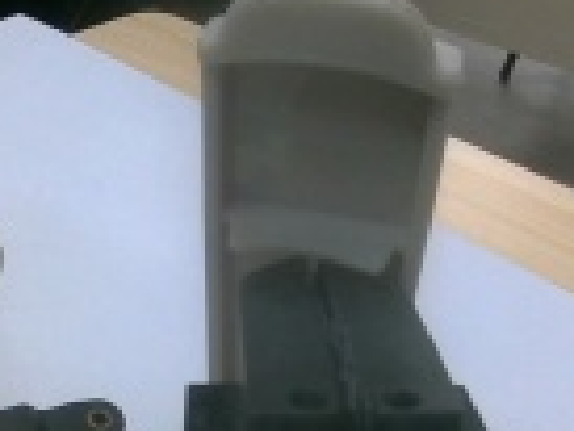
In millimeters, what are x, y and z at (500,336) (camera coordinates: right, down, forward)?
(76, 44, 329)

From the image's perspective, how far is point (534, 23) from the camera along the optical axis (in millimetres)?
1484

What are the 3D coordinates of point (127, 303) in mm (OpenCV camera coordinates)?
(-59, 32, 329)

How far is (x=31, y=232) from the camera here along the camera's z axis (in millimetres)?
359

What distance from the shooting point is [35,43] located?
49.6cm

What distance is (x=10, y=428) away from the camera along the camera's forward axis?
15.5 cm

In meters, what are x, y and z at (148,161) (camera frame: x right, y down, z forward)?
(-0.062, -0.024, 0.407)

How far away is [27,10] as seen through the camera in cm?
94.1

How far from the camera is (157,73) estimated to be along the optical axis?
0.52 meters

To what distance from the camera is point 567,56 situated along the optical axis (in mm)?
1478

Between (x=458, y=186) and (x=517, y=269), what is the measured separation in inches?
3.85

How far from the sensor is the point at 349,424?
8.0cm

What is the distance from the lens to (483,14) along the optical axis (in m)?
1.52

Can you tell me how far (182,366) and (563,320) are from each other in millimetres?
142
